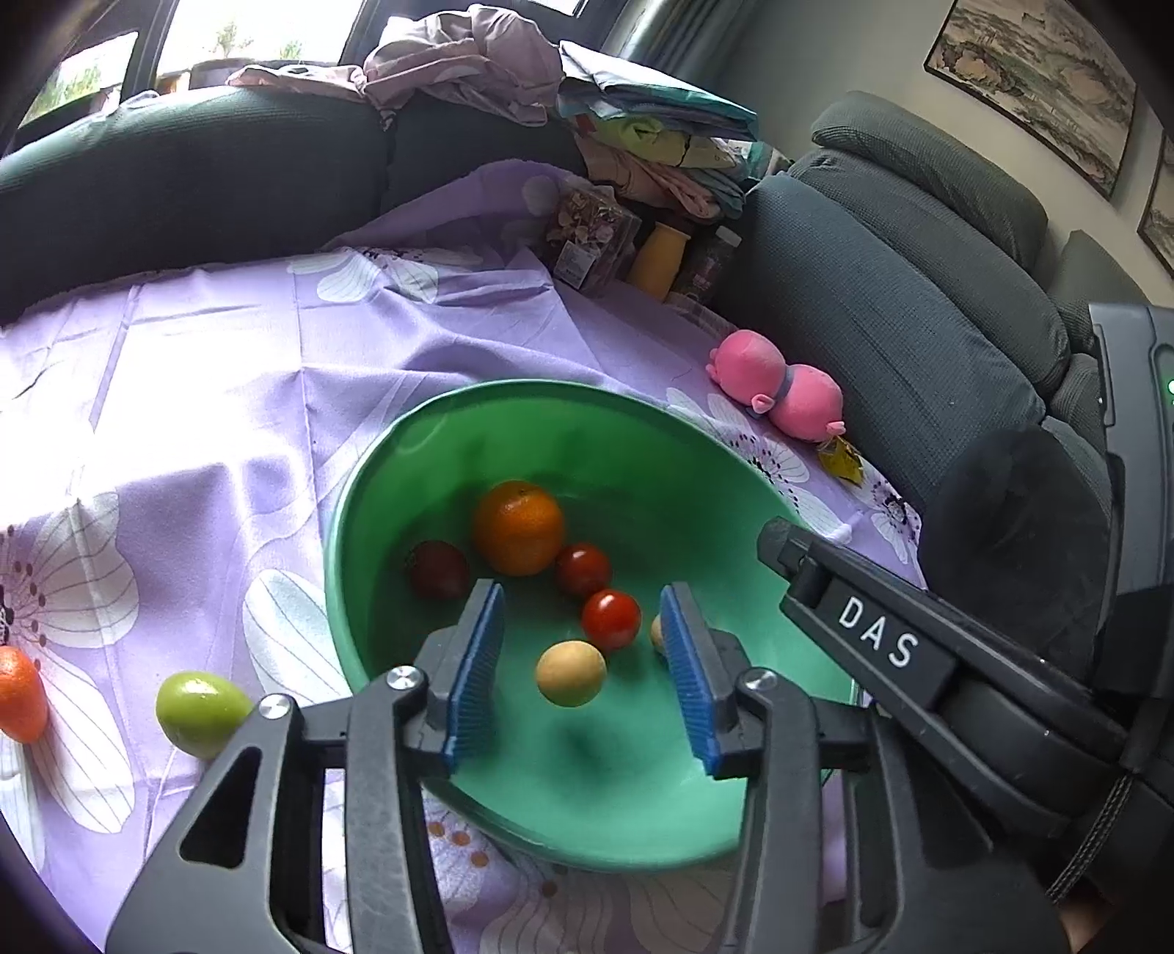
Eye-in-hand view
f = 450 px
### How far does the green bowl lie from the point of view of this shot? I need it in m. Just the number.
0.154

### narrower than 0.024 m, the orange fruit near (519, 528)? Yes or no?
No

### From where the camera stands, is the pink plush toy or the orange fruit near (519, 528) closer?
orange fruit

